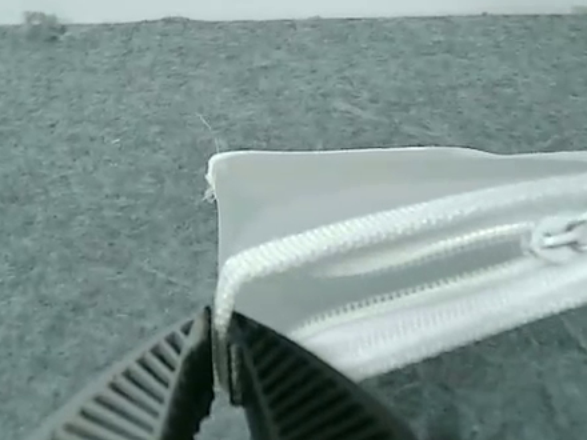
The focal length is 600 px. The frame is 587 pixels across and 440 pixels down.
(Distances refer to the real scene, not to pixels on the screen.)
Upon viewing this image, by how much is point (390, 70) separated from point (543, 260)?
328mm

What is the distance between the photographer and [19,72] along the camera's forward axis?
0.468 metres

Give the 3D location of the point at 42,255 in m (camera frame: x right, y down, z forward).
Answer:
(-0.142, 0.020, 0.337)

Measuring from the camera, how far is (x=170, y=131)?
0.414m

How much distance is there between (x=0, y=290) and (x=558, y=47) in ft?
1.420

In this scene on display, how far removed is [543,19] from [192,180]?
0.332 metres

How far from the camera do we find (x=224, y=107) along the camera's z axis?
0.433m

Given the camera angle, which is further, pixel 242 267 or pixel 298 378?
pixel 242 267

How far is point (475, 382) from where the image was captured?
0.274 meters

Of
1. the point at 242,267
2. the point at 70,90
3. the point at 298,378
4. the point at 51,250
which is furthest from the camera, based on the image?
the point at 70,90

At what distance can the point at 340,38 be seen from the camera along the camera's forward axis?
0.499m

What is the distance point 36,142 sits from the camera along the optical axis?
0.409m

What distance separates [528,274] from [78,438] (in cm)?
12.0

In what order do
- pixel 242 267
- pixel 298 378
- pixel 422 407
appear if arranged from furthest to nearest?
pixel 422 407 → pixel 242 267 → pixel 298 378

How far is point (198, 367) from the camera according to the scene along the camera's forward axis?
112mm

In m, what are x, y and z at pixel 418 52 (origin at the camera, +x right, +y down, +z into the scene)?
(0.098, -0.132, 0.481)

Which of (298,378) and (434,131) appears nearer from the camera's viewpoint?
(298,378)

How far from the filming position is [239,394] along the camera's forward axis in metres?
0.114

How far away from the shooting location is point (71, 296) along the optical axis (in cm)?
31.5

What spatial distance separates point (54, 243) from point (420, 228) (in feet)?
0.840

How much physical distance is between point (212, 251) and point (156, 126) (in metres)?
0.129

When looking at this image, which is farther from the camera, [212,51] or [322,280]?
[212,51]

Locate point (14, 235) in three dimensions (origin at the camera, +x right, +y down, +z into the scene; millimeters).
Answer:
(-163, 9, 348)
